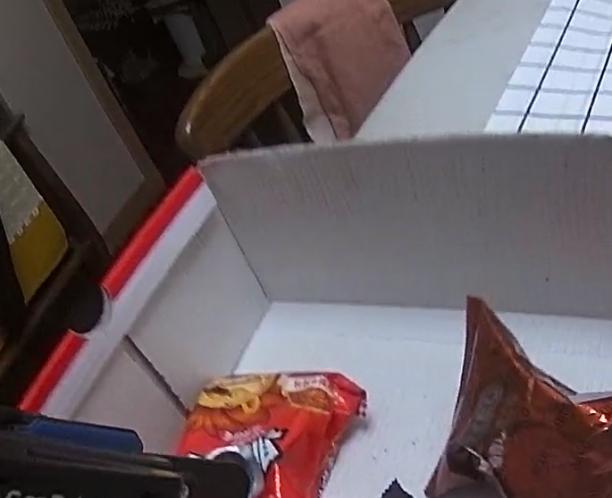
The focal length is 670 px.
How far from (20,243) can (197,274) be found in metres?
1.559

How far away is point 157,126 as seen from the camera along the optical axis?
287.4 cm

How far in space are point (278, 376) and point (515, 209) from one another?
0.142m

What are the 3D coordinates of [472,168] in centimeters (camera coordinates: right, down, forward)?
(7.3, -3.7, 29.2)

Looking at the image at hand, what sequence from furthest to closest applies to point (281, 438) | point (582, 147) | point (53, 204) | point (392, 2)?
point (53, 204) > point (392, 2) > point (281, 438) > point (582, 147)

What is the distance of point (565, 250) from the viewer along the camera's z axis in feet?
0.969

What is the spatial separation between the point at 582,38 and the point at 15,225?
1577mm

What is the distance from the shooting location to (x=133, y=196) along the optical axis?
7.369 ft

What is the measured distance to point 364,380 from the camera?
34.5 cm

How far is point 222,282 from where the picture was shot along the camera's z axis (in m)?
0.383

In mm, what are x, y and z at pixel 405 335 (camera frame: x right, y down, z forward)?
(54, 47, 357)

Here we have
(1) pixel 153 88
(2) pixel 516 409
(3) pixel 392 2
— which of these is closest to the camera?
(2) pixel 516 409

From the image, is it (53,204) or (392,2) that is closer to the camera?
(392,2)

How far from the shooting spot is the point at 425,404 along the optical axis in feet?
1.042

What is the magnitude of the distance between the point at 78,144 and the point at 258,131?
1446 millimetres

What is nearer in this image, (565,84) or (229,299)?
(229,299)

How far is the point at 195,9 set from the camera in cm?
300.2

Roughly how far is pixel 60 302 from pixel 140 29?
6.309ft

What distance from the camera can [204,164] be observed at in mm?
365

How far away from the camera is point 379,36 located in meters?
0.797

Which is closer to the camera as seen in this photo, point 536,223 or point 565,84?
point 536,223

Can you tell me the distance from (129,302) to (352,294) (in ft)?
0.432

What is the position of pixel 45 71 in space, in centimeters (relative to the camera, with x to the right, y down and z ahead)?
(-81.9, -56.7, 191.6)
